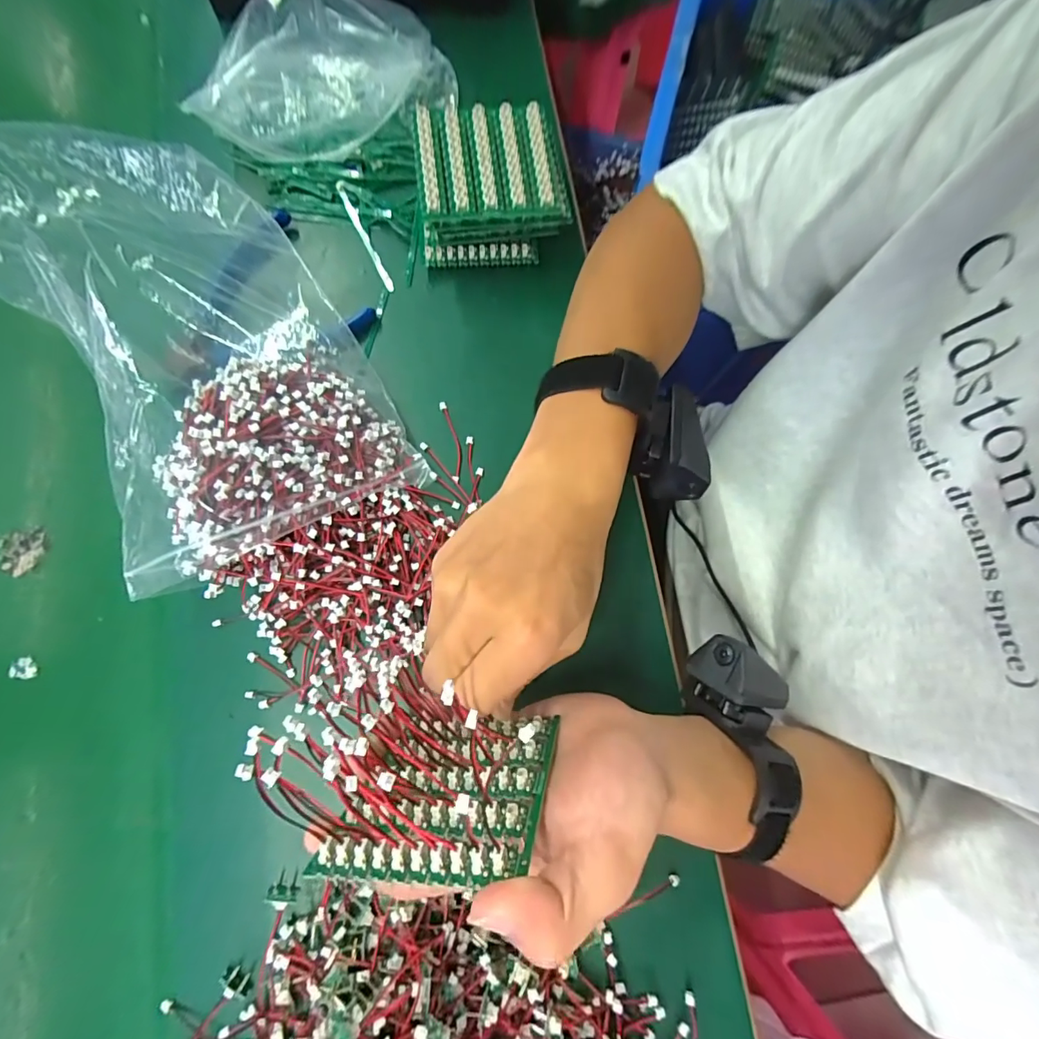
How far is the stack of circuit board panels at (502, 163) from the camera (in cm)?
32.2
